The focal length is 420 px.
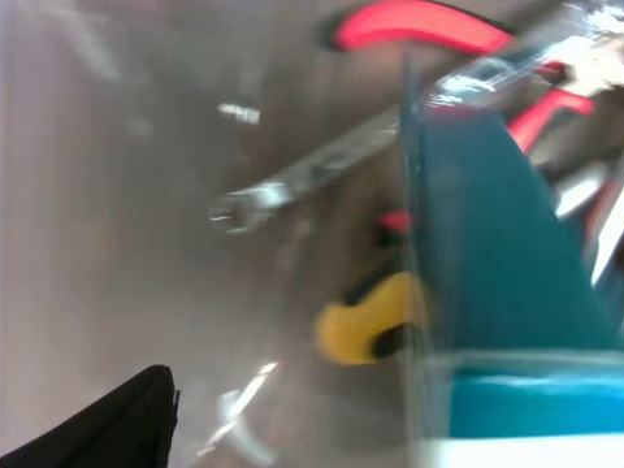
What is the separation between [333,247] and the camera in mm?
172

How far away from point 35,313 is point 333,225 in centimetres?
17.7

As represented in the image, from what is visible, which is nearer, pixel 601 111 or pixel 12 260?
pixel 601 111

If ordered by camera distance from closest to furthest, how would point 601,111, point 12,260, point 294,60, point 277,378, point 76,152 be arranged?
point 601,111
point 294,60
point 277,378
point 76,152
point 12,260

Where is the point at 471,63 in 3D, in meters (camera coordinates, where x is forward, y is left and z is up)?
(0.129, -0.050, 0.054)

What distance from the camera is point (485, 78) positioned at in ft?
0.421

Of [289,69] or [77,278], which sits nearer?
[289,69]

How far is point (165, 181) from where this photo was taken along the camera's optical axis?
0.198 m

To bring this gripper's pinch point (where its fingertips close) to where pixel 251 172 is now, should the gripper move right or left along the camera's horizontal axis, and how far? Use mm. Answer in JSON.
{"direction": "left", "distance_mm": 34}

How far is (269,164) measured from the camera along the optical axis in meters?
0.177

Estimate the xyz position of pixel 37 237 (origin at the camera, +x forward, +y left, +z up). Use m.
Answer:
(0.232, 0.141, -0.002)

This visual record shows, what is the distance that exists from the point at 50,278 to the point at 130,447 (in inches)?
7.35

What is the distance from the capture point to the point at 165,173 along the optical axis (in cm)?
19.8

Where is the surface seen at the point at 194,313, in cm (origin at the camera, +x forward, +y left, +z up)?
(20.2, 5.4, -3.7)

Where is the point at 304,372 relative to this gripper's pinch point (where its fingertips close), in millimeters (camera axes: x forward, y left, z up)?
(91, 11, -27)

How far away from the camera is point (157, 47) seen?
190 millimetres

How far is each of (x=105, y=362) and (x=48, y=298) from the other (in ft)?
0.152

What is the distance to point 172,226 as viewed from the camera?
200 mm

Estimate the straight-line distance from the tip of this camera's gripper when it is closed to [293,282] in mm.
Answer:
89

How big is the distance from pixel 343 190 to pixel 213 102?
0.223 feet

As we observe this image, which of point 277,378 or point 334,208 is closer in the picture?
point 334,208

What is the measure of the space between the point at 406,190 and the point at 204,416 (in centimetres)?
14.6

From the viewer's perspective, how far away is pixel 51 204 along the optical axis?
8.87 inches

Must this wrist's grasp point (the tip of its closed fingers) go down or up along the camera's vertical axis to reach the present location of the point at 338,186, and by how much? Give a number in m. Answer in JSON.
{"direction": "up", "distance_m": 0.053}

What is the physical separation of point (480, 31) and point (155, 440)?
137 millimetres

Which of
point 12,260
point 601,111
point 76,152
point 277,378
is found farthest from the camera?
point 12,260

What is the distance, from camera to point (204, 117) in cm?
18.5
